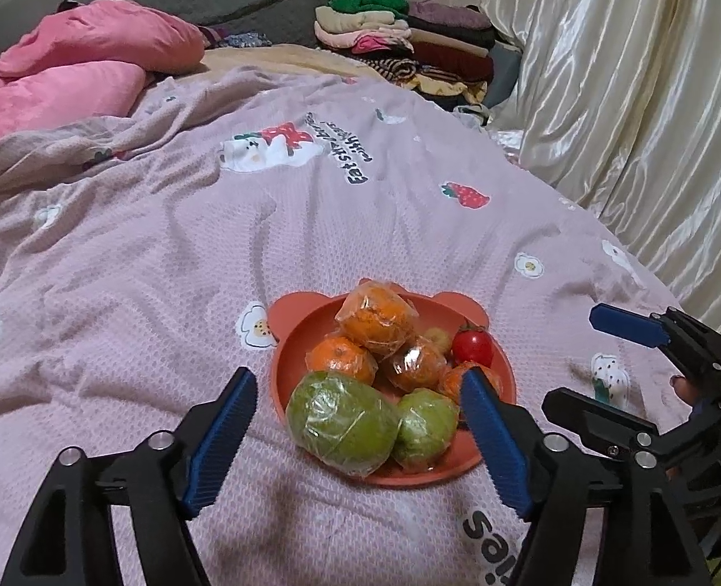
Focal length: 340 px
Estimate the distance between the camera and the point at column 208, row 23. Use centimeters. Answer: 120.8 cm
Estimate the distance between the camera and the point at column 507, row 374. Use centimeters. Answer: 21.3 cm
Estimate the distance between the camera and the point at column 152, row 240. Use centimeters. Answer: 22.4 cm
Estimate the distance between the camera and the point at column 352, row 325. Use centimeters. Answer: 18.9 cm
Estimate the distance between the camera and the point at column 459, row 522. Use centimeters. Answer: 15.6 cm
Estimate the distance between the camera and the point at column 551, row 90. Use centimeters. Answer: 112.7 cm
